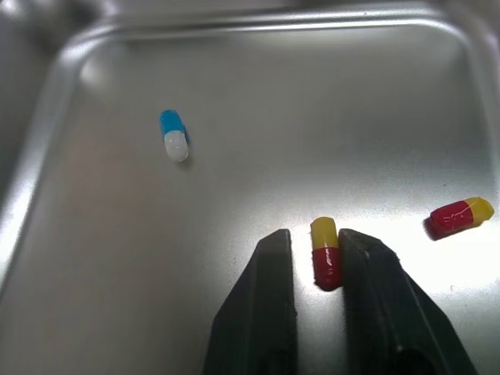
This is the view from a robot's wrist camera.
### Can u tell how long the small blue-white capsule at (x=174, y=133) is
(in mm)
around 18 mm

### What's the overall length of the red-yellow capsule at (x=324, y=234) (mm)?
21 mm, roughly.

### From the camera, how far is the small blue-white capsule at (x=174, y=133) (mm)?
Maybe 115 mm.

